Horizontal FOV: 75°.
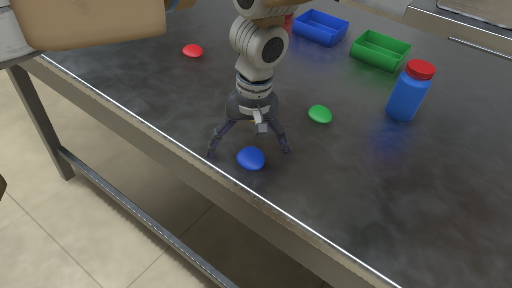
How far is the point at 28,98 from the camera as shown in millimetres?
1261

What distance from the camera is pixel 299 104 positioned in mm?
795

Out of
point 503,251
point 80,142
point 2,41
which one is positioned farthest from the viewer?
point 80,142

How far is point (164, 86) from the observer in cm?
80.0

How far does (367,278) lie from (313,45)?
2.306 ft

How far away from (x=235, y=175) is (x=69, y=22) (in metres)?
0.508

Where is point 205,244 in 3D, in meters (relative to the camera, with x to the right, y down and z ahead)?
(-0.218, 0.434, 1.435)

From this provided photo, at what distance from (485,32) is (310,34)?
0.956 metres

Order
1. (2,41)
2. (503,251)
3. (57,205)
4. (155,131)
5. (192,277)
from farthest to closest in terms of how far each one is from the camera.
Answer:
(57,205), (192,277), (155,131), (503,251), (2,41)

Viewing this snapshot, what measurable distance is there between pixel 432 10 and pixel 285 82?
1.122m

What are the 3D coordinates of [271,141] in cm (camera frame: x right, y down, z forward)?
(3.2, -0.5, 69.7)

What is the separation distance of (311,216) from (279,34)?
30.6 cm

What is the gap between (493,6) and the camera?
1425mm

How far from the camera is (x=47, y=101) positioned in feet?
6.568

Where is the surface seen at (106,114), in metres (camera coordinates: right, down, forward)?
(-0.381, -0.075, 0.847)

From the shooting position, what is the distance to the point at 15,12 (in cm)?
12.1

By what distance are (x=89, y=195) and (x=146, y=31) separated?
1.619 metres

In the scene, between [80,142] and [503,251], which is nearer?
[503,251]

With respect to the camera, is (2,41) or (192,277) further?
(192,277)

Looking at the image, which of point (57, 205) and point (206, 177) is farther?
point (57, 205)

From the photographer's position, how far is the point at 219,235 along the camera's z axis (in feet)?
4.824

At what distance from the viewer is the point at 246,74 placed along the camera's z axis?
1.661 feet

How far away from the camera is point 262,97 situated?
21.07 inches
